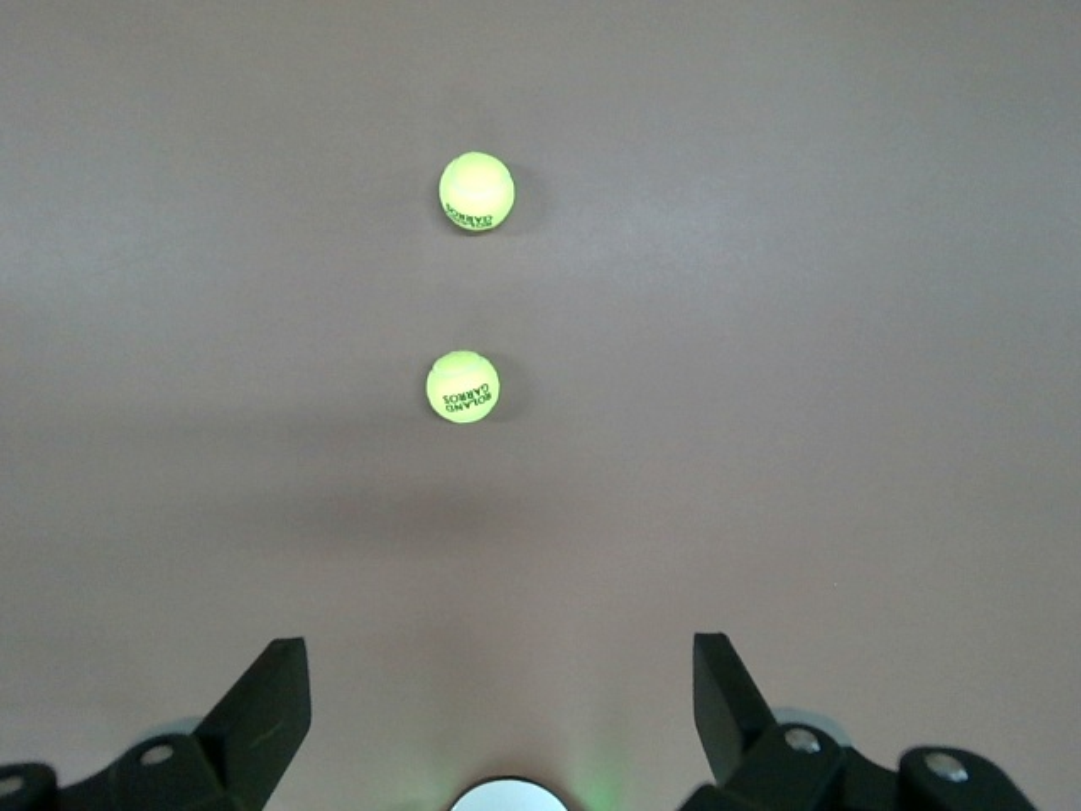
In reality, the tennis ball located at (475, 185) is 2.6 in wide.
